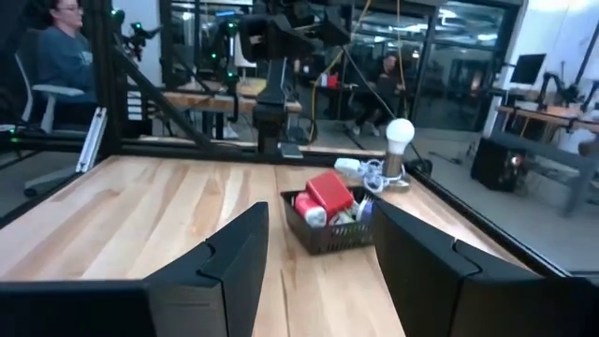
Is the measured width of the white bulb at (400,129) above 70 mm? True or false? False.
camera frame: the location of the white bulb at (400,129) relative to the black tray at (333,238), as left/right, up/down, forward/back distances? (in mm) Right by 171 mm, up by 175 mm and forward by 247 mm.
